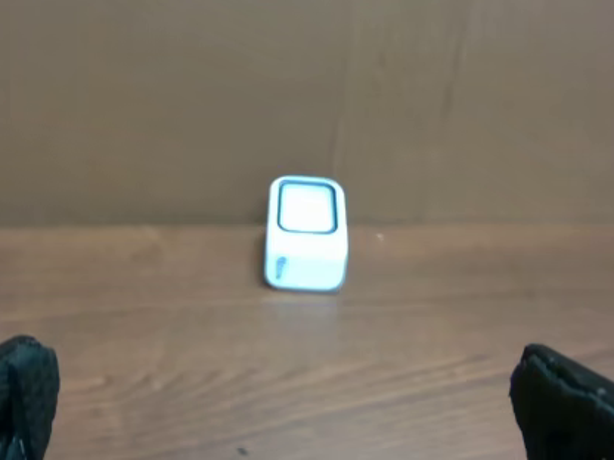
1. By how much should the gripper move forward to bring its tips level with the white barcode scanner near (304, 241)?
393 mm
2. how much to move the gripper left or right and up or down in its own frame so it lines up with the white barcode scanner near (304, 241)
right: 28 mm and down: 211 mm
